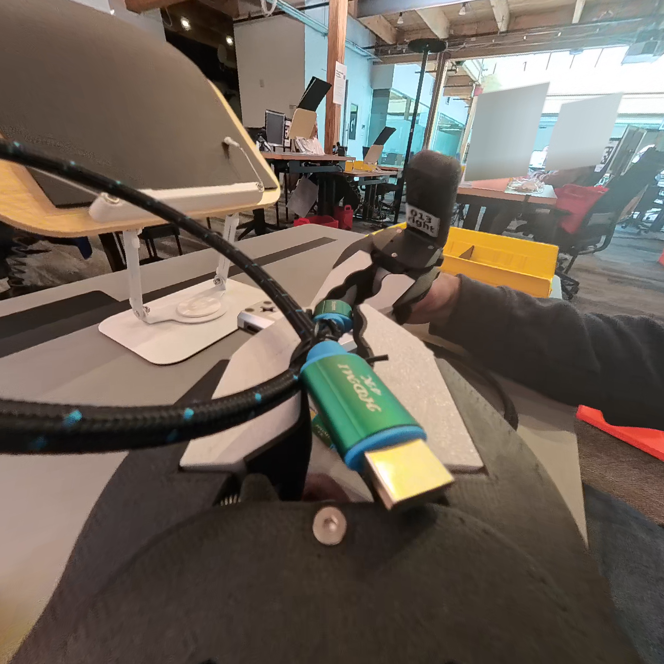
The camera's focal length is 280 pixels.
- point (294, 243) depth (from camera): 78.0 centimetres
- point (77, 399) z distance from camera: 28.2 centimetres
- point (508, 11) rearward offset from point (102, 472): 456.7 centimetres
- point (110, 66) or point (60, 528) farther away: point (110, 66)
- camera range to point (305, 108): 242.2 centimetres
